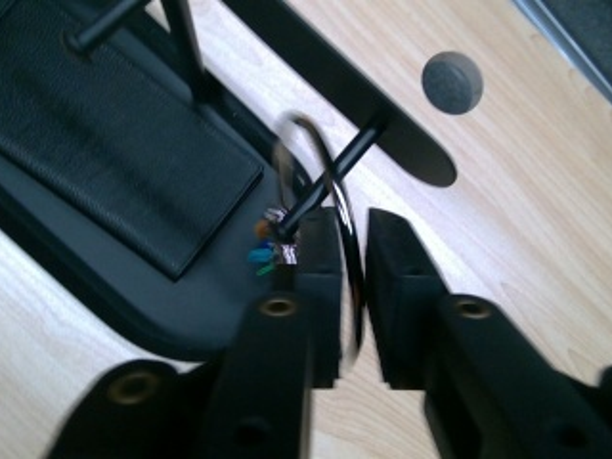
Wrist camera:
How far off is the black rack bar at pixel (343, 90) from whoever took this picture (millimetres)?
approximately 110 millimetres
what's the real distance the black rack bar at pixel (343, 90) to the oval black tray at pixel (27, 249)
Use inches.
approximately 10.0 inches
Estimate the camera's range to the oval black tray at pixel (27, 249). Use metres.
approximately 0.271 metres
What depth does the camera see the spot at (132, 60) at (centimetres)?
approximately 27.2 centimetres
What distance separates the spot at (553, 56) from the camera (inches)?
approximately 12.7 inches
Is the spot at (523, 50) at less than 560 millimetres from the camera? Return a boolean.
true
